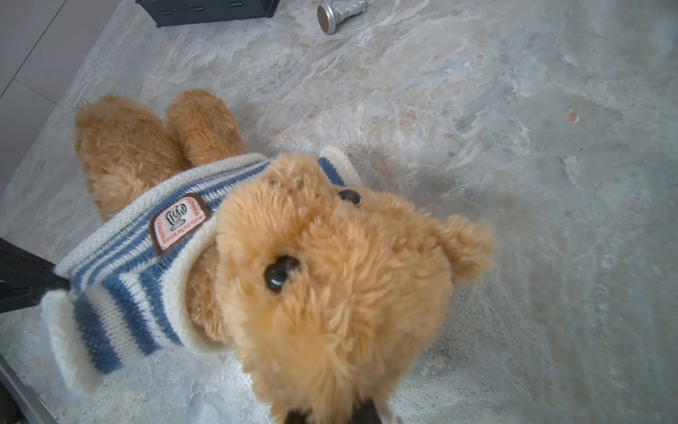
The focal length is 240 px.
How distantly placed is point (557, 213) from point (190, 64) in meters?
0.469

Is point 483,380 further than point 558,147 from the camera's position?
No

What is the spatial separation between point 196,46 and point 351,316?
46.3 centimetres

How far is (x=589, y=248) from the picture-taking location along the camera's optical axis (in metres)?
0.159

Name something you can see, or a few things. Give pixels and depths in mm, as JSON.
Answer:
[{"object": "bear", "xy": [330, 279], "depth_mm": 72}, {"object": "shirt", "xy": [120, 293], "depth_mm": 131}]

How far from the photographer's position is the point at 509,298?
0.541 ft

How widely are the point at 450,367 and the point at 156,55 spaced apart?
563 millimetres

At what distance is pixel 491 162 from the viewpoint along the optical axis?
0.193 m

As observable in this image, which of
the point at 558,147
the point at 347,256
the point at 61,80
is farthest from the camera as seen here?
the point at 61,80

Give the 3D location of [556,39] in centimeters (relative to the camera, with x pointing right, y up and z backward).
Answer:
(19.6, 15.1, -20.4)

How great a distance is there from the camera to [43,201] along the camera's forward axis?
0.380m

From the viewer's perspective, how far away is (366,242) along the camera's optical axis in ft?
0.246

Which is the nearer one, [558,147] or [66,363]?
[66,363]

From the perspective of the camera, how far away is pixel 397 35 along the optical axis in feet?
0.841

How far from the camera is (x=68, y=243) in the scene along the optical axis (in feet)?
1.087

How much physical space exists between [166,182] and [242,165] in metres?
0.047

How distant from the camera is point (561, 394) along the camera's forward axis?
14.4 cm

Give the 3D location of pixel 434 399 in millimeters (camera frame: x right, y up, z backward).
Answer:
(74, -109, -162)
